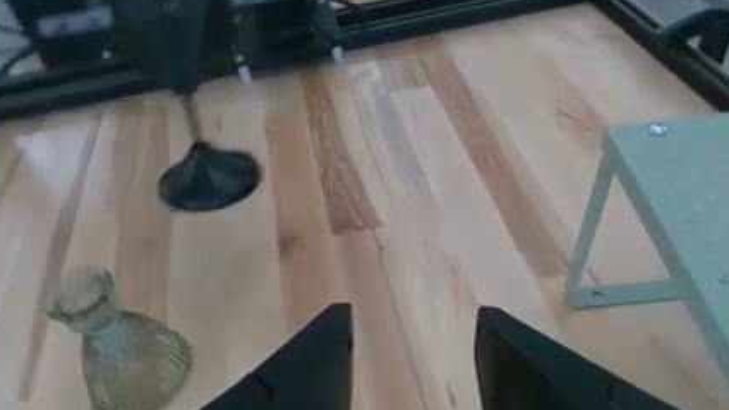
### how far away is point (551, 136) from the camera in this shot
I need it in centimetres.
50.6 cm.

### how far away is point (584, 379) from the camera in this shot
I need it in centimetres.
7.1 cm.

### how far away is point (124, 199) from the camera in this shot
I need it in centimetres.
50.6 cm.

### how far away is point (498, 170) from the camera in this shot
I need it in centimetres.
48.0 cm.

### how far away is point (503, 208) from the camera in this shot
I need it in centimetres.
44.6 cm.

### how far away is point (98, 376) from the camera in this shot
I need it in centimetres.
34.1 cm.

